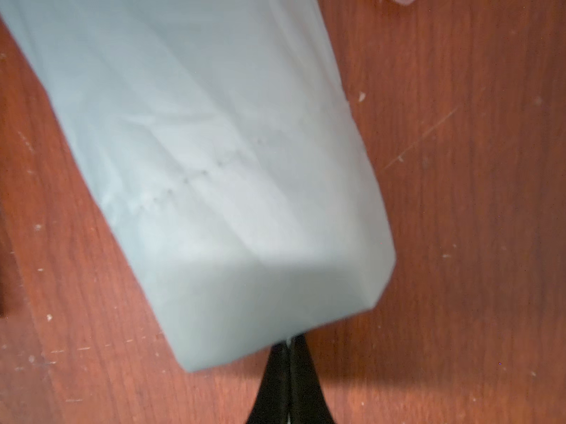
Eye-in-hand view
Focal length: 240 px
Estimate the distance from the camera to the spot at pixel (417, 331). Answer in cm.
Roughly 9.0 cm.
Which sits closer to the camera, the spot at pixel (513, 119) or the spot at pixel (382, 400), in this frame?
The spot at pixel (513, 119).
I'm trying to tell which is farther from the camera, the spot at pixel (147, 393) or the spot at pixel (563, 74).
The spot at pixel (147, 393).
How far from the spot at pixel (563, 74) is the spot at pixel (147, 393), in cm?
Roughly 19.4 cm.
